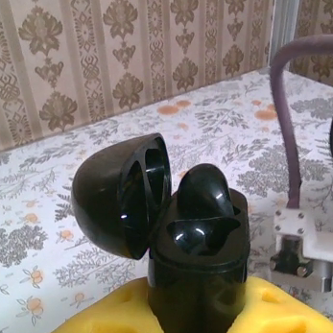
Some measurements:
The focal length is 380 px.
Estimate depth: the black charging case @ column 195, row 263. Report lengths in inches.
Around 2.6 in
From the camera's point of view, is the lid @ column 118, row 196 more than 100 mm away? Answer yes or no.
No
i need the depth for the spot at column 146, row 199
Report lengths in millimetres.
Around 82 mm
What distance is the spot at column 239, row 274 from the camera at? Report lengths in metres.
Around 0.069 m
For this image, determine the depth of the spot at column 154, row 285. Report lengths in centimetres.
Around 7.2 cm
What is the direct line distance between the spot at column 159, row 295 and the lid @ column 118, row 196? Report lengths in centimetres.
Around 2.1 cm
